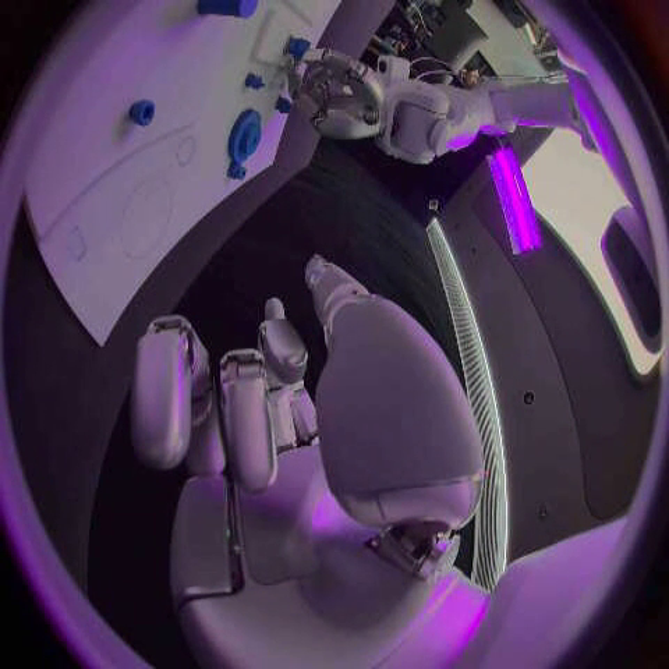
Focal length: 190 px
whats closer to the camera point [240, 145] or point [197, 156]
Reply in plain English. Looking at point [240, 145] and point [197, 156], what sits nearer the lens is point [197, 156].
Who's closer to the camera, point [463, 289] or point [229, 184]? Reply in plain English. Out of point [463, 289] and point [229, 184], closest to the camera is point [229, 184].
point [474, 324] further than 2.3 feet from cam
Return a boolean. true
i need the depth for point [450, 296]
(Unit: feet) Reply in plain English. The estimated depth of point [450, 296] from the camera is 5.5 feet.
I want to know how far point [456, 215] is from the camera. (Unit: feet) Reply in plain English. From the viewpoint of this photo, point [456, 215] is 6.5 feet away.
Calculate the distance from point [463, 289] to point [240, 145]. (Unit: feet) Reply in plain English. Point [463, 289] and point [240, 145] sit about 6.7 feet from each other.
